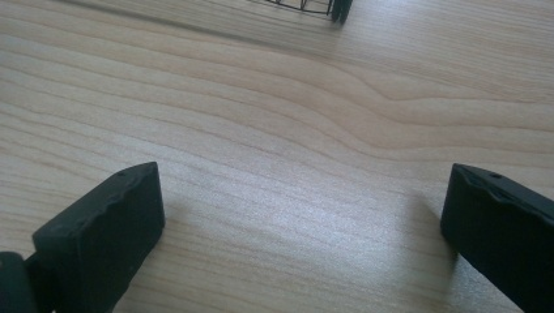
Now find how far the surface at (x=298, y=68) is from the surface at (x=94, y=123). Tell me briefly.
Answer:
approx 8.9 centimeters
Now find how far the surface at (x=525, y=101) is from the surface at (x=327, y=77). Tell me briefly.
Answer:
approx 8.5 centimeters
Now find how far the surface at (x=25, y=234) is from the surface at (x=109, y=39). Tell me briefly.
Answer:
approx 9.2 centimeters
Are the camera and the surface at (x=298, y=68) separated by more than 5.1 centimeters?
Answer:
yes
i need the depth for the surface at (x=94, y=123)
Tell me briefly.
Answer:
About 11.5 centimeters.
